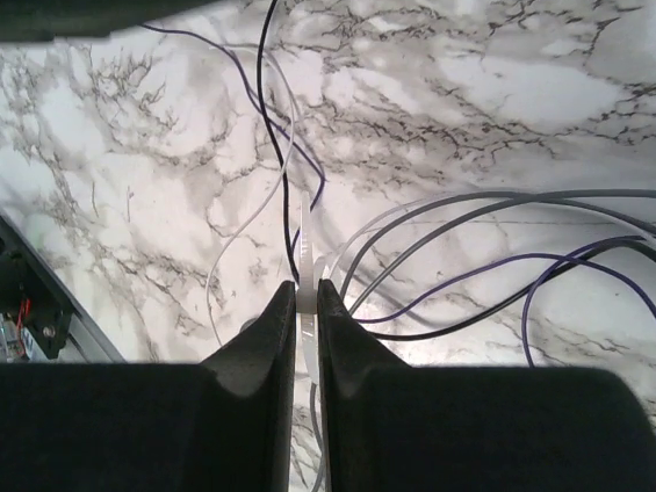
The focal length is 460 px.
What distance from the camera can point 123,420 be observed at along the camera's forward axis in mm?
31

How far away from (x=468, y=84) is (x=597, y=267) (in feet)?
0.312

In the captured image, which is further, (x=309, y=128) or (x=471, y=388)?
(x=309, y=128)

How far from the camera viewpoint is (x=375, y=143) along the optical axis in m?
0.234

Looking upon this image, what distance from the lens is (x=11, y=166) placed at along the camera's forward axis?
49.7 cm

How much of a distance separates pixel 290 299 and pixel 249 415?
0.258 ft

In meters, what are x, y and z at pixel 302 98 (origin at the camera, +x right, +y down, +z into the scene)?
(-0.015, -0.085, 0.259)

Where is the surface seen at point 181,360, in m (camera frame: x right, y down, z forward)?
(-0.108, 0.085, 0.336)

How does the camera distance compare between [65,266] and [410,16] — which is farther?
[65,266]

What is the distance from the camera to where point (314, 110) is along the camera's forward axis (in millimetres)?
255

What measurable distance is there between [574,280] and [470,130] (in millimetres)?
77

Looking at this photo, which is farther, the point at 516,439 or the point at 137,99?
the point at 137,99

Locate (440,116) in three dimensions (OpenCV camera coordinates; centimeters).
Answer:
(5.3, -6.1, 21.4)

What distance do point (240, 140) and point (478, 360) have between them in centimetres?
18.9

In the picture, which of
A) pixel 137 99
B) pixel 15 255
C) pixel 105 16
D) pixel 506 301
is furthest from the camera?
pixel 15 255

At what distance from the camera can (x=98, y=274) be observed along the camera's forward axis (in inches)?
15.67

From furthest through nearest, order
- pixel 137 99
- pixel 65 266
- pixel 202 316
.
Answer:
pixel 65 266, pixel 137 99, pixel 202 316

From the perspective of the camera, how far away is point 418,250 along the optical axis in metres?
0.224

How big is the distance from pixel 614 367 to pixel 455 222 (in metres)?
0.085

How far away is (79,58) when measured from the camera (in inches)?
15.71

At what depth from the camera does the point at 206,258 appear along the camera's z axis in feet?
1.031

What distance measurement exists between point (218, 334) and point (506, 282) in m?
0.193

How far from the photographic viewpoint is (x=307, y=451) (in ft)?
0.362
